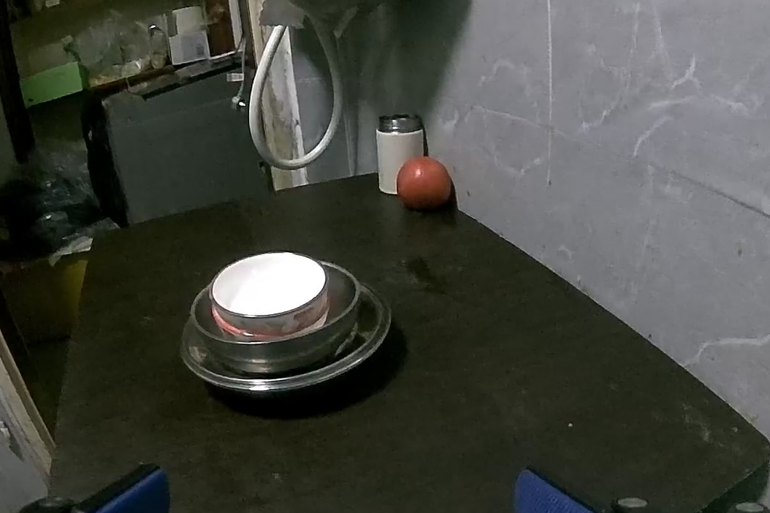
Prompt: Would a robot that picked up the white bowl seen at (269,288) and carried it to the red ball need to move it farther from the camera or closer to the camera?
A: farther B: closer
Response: A

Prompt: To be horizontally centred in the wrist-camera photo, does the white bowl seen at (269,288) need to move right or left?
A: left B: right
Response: B

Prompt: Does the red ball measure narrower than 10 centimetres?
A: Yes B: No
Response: A

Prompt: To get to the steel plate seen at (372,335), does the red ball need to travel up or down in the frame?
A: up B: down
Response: B

